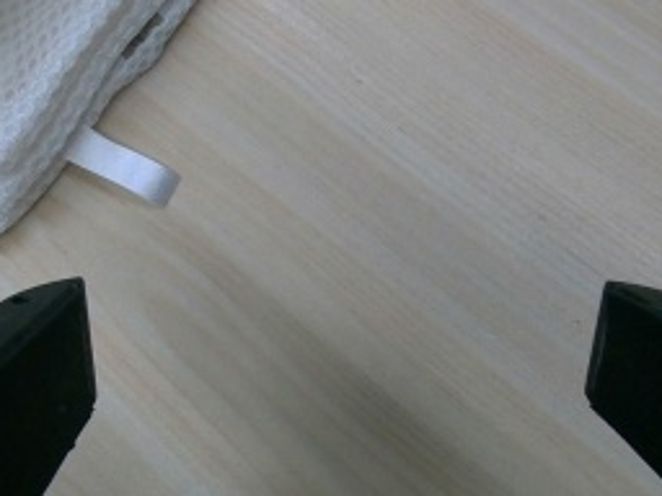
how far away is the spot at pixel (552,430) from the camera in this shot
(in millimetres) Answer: Its depth is about 143 millimetres.
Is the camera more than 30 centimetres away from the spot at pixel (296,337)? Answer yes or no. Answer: no
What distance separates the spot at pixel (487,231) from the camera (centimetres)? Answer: Roughly 15.3 centimetres.
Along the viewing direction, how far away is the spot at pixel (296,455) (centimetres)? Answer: About 14.3 centimetres from the camera.
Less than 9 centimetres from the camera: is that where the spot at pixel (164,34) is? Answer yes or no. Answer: no
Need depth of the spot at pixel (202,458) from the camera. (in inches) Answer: Around 5.6 inches.
